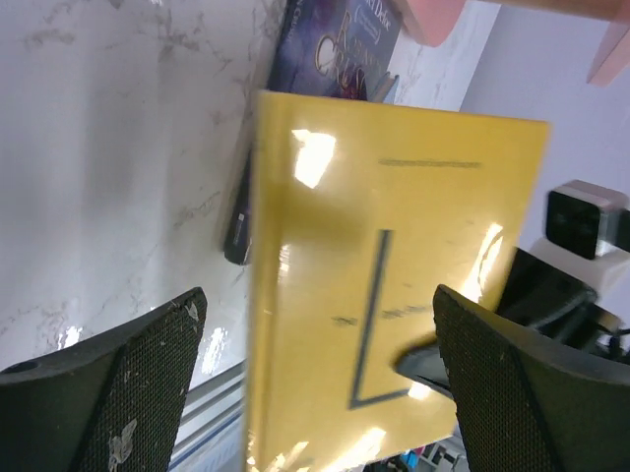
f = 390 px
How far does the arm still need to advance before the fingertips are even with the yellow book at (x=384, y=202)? 3.8 centimeters
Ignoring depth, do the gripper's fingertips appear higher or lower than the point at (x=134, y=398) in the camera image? higher
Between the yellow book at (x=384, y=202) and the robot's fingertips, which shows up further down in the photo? the robot's fingertips
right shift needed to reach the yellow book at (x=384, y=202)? yes
